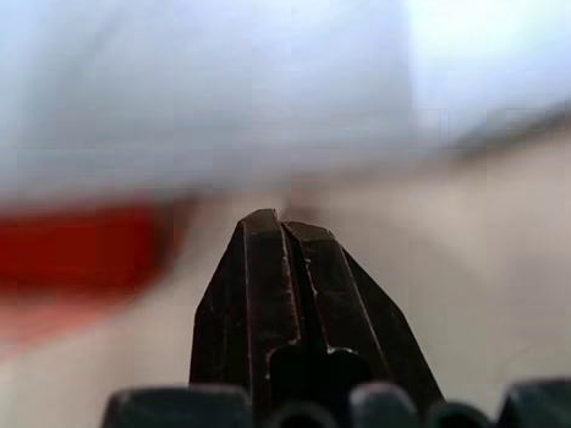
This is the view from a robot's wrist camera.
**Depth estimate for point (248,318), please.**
66 millimetres

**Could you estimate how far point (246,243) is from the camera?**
79 millimetres

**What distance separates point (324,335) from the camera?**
65 millimetres

